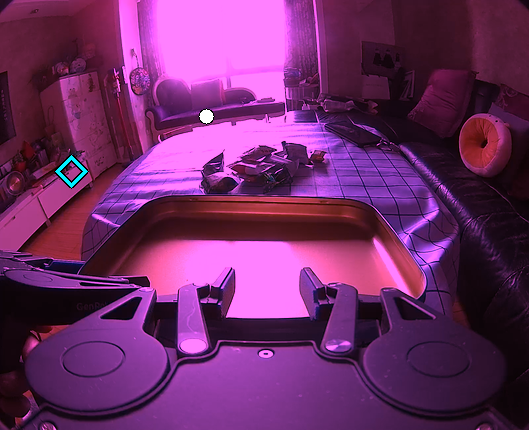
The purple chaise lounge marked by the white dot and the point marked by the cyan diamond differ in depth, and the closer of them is the point marked by the cyan diamond.
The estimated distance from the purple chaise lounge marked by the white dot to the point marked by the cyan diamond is 1.61 m.
